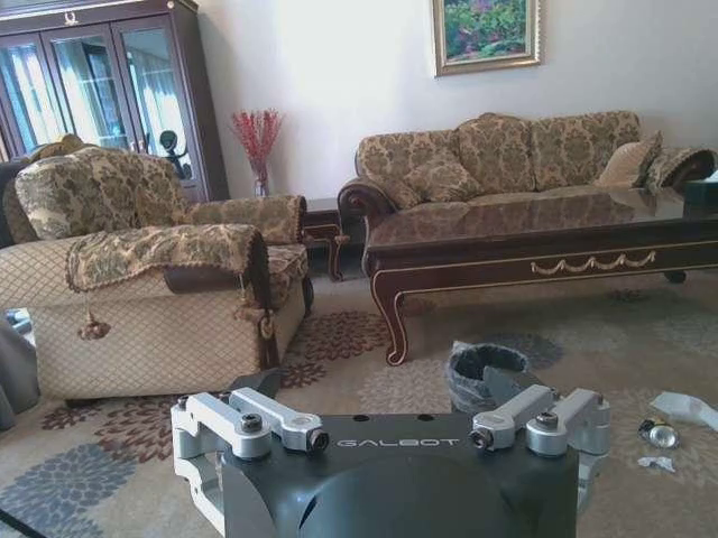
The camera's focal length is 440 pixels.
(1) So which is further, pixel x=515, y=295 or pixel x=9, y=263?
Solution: Looks like pixel x=515, y=295.
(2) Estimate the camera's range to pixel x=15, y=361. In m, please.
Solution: Pixel x=15, y=361 sits about 1.73 metres away.
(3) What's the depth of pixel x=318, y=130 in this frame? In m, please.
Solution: Roughly 3.60 metres.
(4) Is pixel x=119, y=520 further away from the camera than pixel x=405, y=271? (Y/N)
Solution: N
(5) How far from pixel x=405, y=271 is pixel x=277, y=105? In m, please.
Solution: Just about 2.45 metres.
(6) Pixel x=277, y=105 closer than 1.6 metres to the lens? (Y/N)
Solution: N
